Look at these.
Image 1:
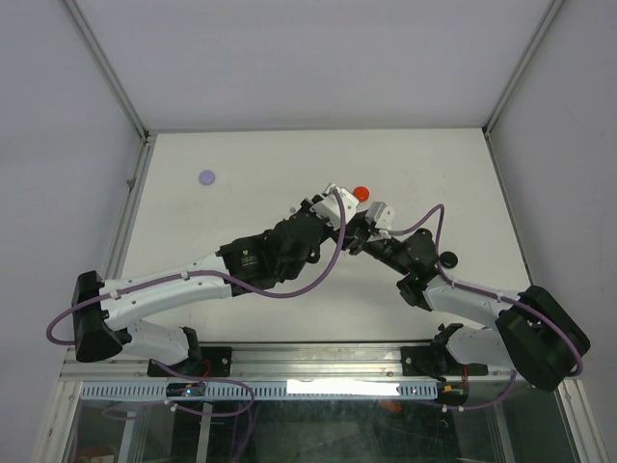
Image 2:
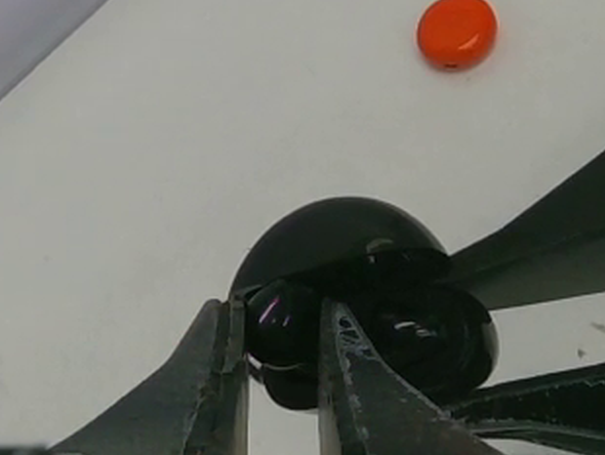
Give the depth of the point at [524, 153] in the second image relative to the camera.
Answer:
Approx. 43.7 centimeters
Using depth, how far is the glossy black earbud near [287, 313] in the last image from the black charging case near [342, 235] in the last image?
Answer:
Approx. 1.9 centimeters
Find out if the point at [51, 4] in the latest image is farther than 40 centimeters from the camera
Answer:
Yes
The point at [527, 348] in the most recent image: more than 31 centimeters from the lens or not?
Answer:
Yes
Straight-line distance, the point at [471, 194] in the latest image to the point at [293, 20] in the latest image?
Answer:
Approx. 19.6 centimeters
